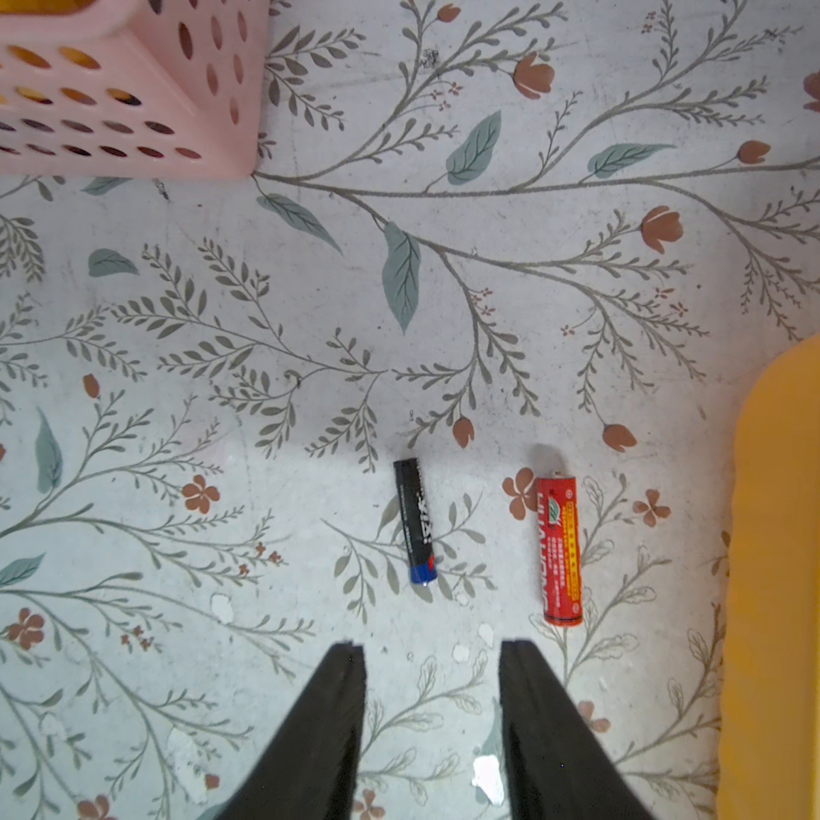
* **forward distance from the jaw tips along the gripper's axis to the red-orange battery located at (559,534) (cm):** 6.1
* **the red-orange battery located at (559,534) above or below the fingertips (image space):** above
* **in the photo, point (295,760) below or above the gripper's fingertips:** below
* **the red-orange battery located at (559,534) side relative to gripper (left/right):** right
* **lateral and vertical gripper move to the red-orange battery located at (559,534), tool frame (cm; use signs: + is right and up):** (4.0, -2.2)
